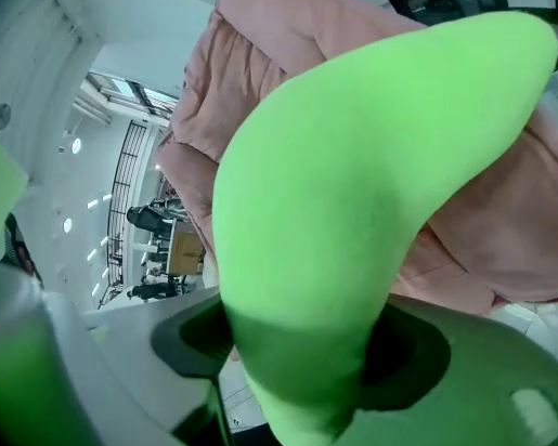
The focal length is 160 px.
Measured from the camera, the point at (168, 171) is 47.0 centimetres away.
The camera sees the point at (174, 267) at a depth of 184.3 centimetres.
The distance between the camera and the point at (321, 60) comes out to 18.0 centimetres.
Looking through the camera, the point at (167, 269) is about 184.1 centimetres away.
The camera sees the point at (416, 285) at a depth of 19.1 centimetres.
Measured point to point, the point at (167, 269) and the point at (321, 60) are 236.3 centimetres apart.
